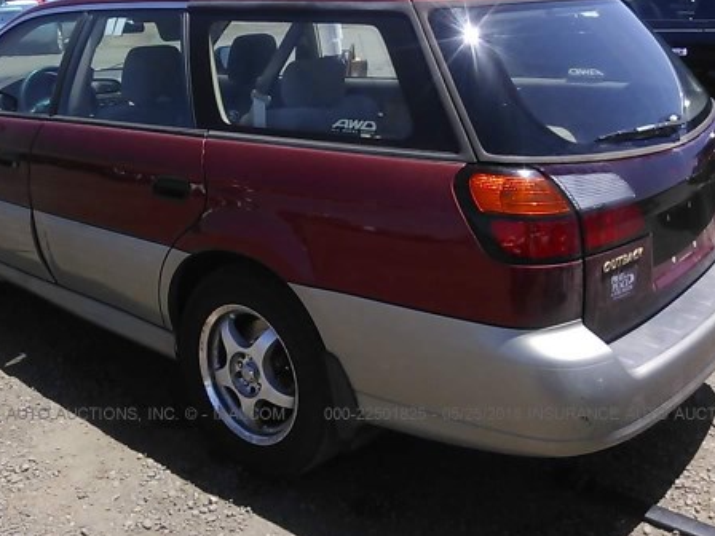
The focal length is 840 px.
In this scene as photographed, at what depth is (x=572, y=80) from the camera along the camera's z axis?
108 inches

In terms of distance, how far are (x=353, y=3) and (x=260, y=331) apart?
3.88 ft

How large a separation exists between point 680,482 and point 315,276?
152 centimetres

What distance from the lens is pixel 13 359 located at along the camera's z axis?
4047 millimetres

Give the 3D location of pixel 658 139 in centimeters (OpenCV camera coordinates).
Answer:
(97, -42, 277)

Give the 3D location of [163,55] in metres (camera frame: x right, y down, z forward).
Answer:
(-0.78, -0.86, 3.32)

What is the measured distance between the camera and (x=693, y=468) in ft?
10.4

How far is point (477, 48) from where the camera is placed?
2.55m

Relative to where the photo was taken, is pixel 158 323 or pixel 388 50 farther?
pixel 158 323

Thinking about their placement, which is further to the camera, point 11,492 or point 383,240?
point 11,492

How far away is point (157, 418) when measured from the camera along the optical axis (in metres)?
3.56

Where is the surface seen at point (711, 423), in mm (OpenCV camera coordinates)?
(1396, 613, 3459)

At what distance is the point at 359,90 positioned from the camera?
2.77 meters

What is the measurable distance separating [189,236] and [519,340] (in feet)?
4.23

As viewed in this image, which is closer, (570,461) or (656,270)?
(656,270)

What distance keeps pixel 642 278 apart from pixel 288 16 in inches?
57.9

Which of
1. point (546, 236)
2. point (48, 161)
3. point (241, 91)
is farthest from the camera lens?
point (48, 161)

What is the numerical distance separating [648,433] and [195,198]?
1.98m

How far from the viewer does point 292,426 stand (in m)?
2.93

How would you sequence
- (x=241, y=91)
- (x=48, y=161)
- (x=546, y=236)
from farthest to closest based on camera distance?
1. (x=48, y=161)
2. (x=241, y=91)
3. (x=546, y=236)

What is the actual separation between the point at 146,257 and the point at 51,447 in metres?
0.85

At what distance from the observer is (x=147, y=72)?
339 cm

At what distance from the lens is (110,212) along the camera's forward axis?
337 cm
